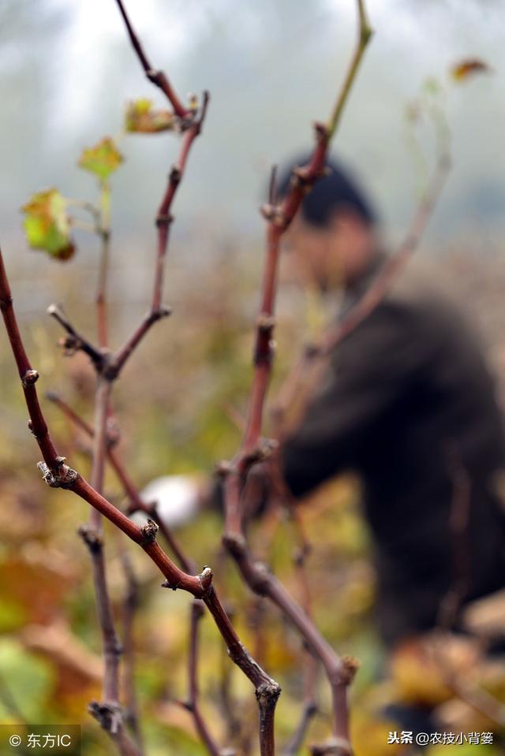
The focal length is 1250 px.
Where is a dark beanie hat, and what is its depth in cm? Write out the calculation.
Pixel: (329, 195)
Opposite edges: (279, 176), (375, 214)
Size in pixels = √((375 − 279)² + (214 − 176)²) = 103 px
Real size ≈ 20.0 cm
Depth = focal length × real size ÷ size in pixels = 1250 × 20.0 ÷ 103 = 242.7 cm
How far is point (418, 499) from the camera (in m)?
2.419
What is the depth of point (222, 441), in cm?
317.7
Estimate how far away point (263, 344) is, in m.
1.272
